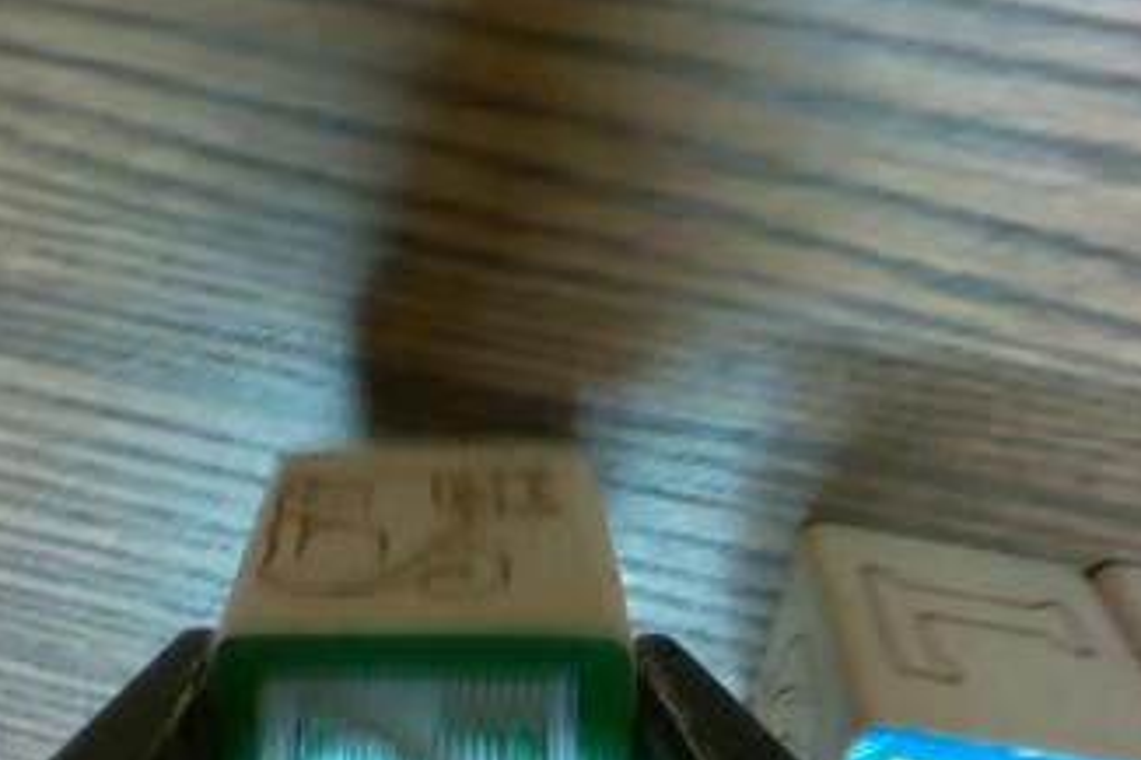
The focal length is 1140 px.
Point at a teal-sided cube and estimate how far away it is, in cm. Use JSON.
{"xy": [425, 635], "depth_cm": 8.4}
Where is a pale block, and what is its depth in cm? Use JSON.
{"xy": [418, 541], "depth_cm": 9.8}
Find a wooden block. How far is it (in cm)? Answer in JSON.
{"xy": [957, 691], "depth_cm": 9.7}
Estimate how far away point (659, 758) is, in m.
0.08
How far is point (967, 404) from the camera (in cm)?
11.3
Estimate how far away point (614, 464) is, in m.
0.12
